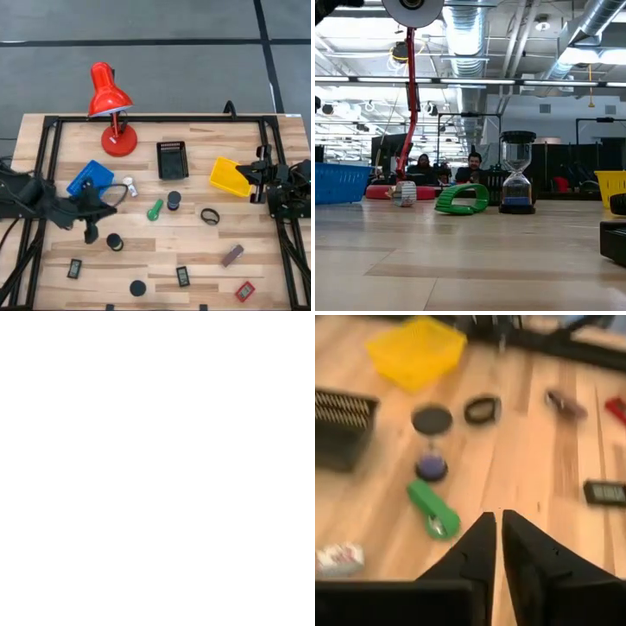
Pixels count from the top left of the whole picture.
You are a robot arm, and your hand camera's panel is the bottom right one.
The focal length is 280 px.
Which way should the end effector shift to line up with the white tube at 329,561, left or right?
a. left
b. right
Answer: a. left
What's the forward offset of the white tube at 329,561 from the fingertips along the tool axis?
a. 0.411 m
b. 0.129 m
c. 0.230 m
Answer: b. 0.129 m
